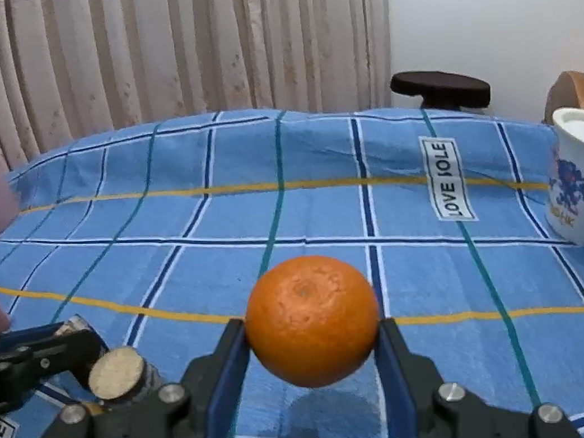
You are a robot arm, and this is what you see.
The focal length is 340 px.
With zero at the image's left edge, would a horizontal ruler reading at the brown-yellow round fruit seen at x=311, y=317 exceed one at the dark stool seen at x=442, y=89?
No
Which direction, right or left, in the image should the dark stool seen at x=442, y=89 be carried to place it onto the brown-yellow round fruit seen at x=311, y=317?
Left
